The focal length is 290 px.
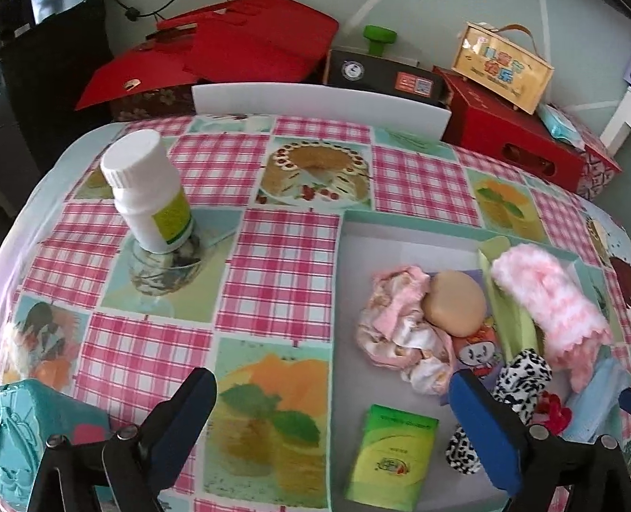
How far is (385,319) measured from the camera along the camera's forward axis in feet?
0.597

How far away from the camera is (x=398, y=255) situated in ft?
0.811

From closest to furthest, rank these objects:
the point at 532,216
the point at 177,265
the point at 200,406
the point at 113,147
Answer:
the point at 200,406
the point at 113,147
the point at 177,265
the point at 532,216

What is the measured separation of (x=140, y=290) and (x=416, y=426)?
0.234 meters

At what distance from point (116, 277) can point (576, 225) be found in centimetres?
60.0

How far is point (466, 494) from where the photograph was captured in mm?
132

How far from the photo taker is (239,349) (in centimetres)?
19.4

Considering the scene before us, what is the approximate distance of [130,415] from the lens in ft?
0.517

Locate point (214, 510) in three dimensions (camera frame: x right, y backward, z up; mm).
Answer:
(-71, -127, -163)

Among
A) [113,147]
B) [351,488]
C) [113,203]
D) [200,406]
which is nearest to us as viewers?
[200,406]

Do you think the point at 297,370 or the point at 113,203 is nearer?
the point at 297,370

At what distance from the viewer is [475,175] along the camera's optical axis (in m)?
0.334

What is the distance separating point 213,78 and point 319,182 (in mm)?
284

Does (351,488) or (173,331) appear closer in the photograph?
(351,488)

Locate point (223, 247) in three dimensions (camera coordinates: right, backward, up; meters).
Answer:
(-0.081, -0.246, 0.009)

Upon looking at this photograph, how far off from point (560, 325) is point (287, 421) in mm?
210

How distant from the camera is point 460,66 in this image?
1.560 ft

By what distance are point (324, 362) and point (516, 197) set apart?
1.098 feet

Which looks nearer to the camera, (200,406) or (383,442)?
(200,406)

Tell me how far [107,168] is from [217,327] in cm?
14.3

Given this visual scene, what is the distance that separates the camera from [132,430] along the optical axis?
6.1 centimetres

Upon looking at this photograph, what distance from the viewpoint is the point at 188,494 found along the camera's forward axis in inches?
5.15

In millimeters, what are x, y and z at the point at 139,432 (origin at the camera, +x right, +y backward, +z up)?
(-52, -61, -48)
